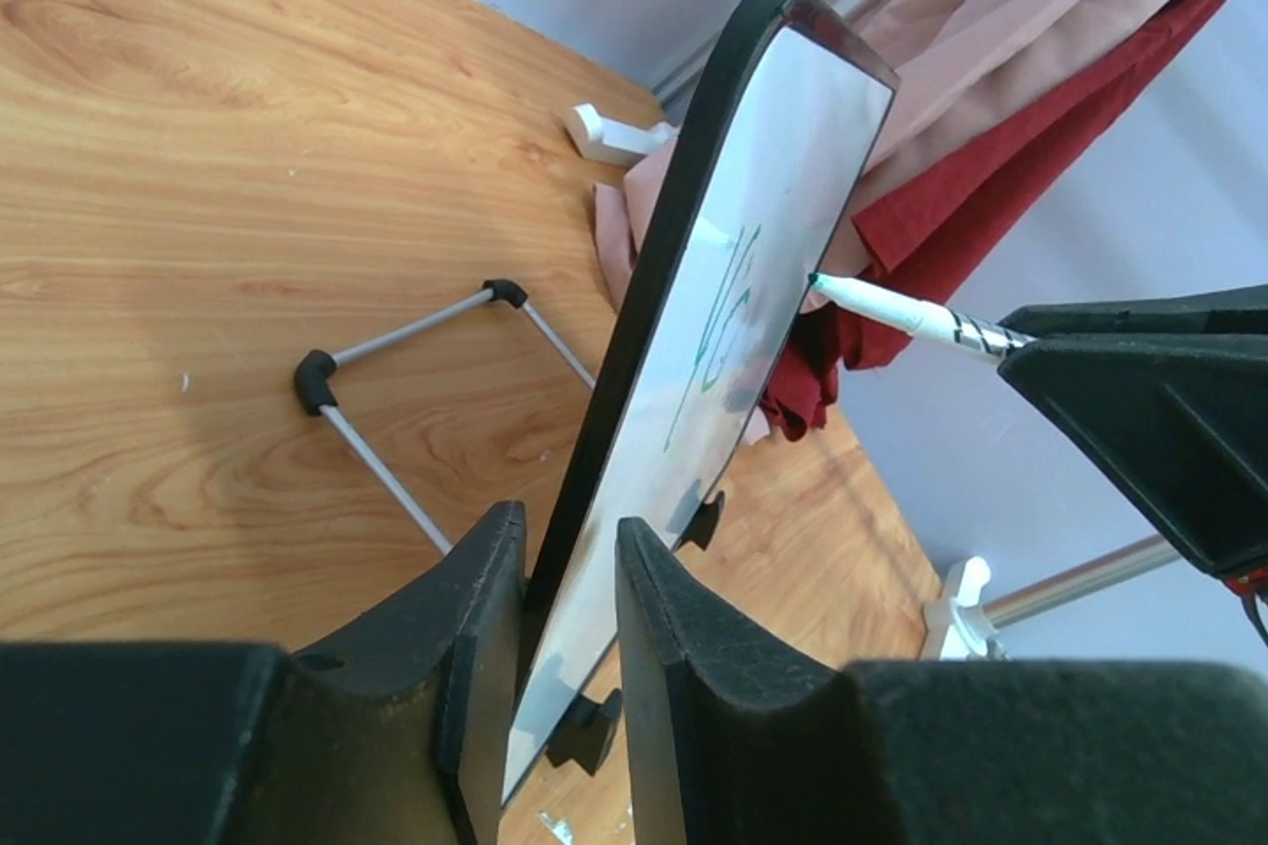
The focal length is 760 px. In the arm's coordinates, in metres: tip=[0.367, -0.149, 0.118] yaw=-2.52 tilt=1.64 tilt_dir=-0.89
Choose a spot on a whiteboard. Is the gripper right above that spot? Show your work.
Whiteboard: at (696, 264)
Where the gripper would land: (568, 525)
Offset right in the picture ≈ -0.017 m, ignoring height (the point only appears right of the landing spot because of the viewpoint)
Offset up in the picture ≈ 0.018 m
Picture right, in the arm's axes = (cos(yaw), sin(yaw)) = (cos(-2.52), sin(-2.52)) = (-0.813, -0.582)
Picture up, in the arm's axes = (-sin(yaw), cos(yaw)) = (0.582, -0.813)
Move = offset right × picture right + offset up × picture up = -0.017 × (-0.813, -0.582) + 0.018 × (0.582, -0.813) = (0.024, -0.005) m
Target = tip + move = (0.367, -0.149) + (0.024, -0.005) = (0.391, -0.154) m
Distance to move = √(0.024² + (-0.005)²) = 0.025 m
Lined up (within 0.02 m)? 0.025 ≥ 0.02, so no
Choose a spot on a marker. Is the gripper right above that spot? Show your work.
Marker: at (928, 321)
Where the gripper would land: (568, 525)
Offset right in the picture ≈ 0.068 m
Offset up in the picture ≈ 0.069 m
Picture right, in the arm's axes = (cos(yaw), sin(yaw)) = (cos(-2.52), sin(-2.52)) = (-0.813, -0.582)
Picture up, in the arm's axes = (-sin(yaw), cos(yaw)) = (0.582, -0.813)
Move = offset right × picture right + offset up × picture up = 0.068 × (-0.813, -0.582) + 0.069 × (0.582, -0.813) = (-0.015, -0.096) m
Target = tip + move = (0.367, -0.149) + (-0.015, -0.096) = (0.352, -0.245) m
Distance to move = √((-0.015)² + (-0.096)²) = 0.097 m
Lined up (within 0.02 m)? 0.097 ≥ 0.02, so no
